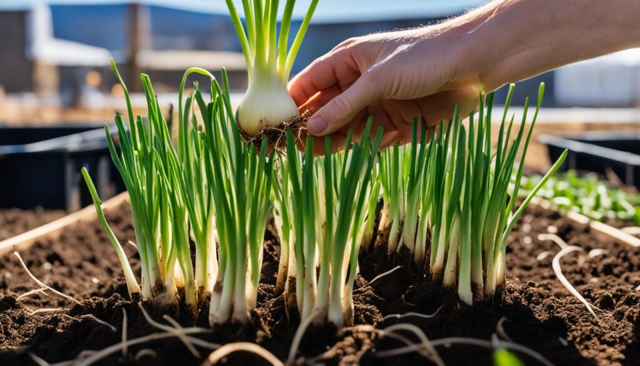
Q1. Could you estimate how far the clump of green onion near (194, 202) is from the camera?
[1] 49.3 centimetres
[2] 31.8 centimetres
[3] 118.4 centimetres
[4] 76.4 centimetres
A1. 4

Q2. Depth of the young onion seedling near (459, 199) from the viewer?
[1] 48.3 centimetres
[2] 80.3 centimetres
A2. 2

